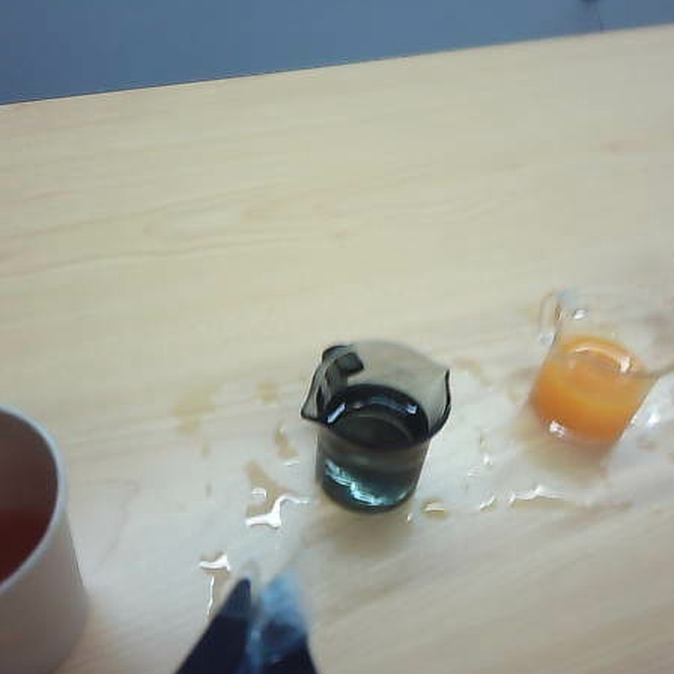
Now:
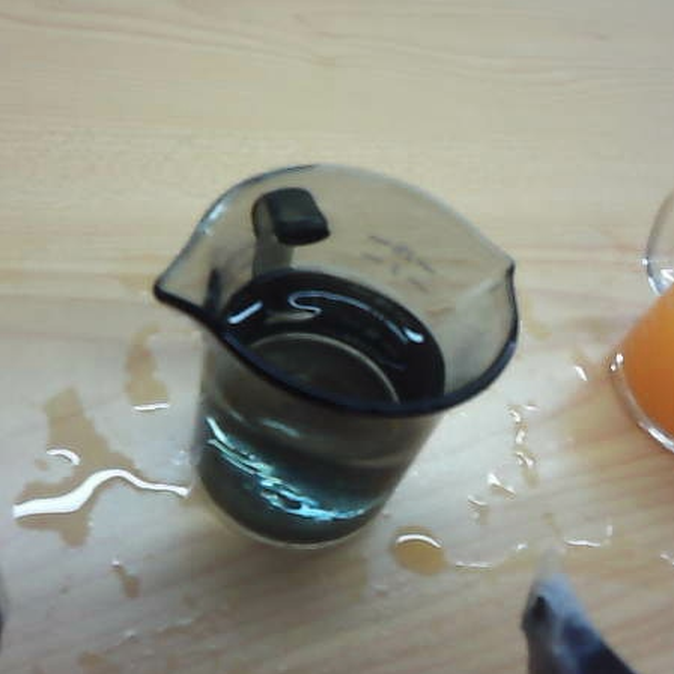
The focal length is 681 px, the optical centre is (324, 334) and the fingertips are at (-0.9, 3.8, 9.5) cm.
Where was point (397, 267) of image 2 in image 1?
[398, 377]
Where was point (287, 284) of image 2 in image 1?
[349, 393]
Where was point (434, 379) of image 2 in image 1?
[423, 425]
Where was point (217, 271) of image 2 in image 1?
[319, 396]
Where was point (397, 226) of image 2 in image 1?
[395, 360]
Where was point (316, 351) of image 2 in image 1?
[369, 422]
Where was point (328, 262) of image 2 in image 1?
[366, 380]
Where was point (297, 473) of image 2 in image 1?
[369, 481]
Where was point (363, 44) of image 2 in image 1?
[359, 216]
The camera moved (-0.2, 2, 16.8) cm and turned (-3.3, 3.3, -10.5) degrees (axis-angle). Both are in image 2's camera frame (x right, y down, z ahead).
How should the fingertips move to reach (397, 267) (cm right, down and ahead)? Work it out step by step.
Match in image 1: (398, 377)
Lens distortion: small
With the camera's turn undone = (398, 377) rotated by (3.3, -3.3, 10.5) degrees = (353, 347)
Shift in y = 347 - 267 = 80 px
Pixels from centre = 347 - 334 = 13 px
Depth = (focal length × move down - pixels from centre × move ahead) / shift = (681 × 2 - 13 × 16.8) / 80 = (1362 - 218.4) / 80 = 1143.6 / 80 = 14.3 cm
Right of the camera = (x - centre x) × depth / focal length = (397 - 324) × 14.3 / 681 = 1.5 cm
Down from the camera = (y - centre y) × depth / focal length = (267 - 334) × 14.3 / 681 = -1.4 cm
Offset = (right, down, depth) - fingertips = (1.5, -1.4, 14.3) - (-0.9, 3.8, 9.5) = (2.4, -5.2, 4.8) cm
Between the fingers? no
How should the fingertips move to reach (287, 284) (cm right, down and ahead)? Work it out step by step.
Match in image 1: (349, 393)
Lens distortion: small
With the camera's turn undone = (349, 393) rotated by (3.3, -3.3, 10.5) degrees = (302, 354)
Shift in y = 354 - 284 = 70 px
Pixels from centre = 354 - 334 = 20 px
Depth = (focal length × move down - pixels from centre × move ahead) / shift = (681 × 2 - 20 × 16.8) / 70 = (1362 - 336) / 70 = 1026 / 70 = 14.7 cm
Right of the camera = (x - centre x) × depth / focal length = (287 - 324) × 14.7 / 681 = -0.8 cm
Down from the camera = (y - centre y) × depth / focal length = (284 - 334) × 14.7 / 681 = -1.1 cm
Offset = (right, down, depth) - fingertips = (-0.8, -1.1, 14.7) - (-0.9, 3.8, 9.5) = (0.1, -4.9, 5.2) cm
Between the fingers? no
